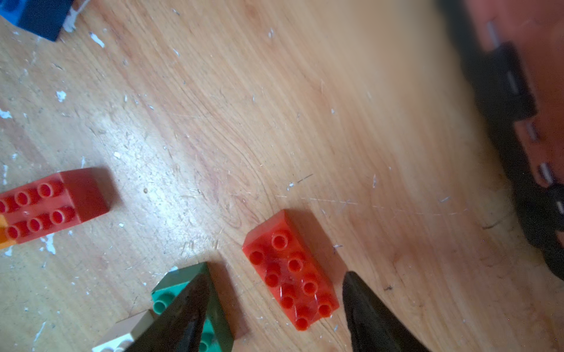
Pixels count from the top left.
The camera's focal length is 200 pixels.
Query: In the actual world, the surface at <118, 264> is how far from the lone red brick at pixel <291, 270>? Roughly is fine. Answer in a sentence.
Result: As the crow flies, the surface at <118, 264> to the lone red brick at pixel <291, 270> is 13 cm.
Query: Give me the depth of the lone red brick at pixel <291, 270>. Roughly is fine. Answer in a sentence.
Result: The lone red brick at pixel <291, 270> has a depth from the camera of 12 cm.
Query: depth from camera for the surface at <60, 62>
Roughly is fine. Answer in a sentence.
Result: The estimated depth of the surface at <60, 62> from the camera is 13 cm.
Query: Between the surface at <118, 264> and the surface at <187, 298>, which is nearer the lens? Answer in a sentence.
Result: Of the surface at <187, 298> and the surface at <118, 264>, the lower depth value goes to the surface at <187, 298>.
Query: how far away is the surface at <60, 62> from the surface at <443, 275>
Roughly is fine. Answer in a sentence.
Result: A straight line from the surface at <443, 275> to the surface at <60, 62> would be 30 cm long.
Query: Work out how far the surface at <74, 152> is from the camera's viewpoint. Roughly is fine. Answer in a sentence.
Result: Judging by eye, the surface at <74, 152> is 14 cm from the camera.
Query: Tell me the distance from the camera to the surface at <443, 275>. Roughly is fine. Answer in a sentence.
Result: The surface at <443, 275> sits 14 cm from the camera.
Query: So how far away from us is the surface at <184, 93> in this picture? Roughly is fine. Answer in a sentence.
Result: Judging by eye, the surface at <184, 93> is 13 cm from the camera.
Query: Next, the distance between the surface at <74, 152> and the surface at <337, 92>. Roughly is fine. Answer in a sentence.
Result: distance from the surface at <74, 152> to the surface at <337, 92> is roughly 19 cm
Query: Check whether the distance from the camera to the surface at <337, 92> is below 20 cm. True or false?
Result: True.
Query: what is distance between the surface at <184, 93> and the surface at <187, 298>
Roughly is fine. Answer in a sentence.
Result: Going straight from the surface at <184, 93> to the surface at <187, 298> covers 11 cm.
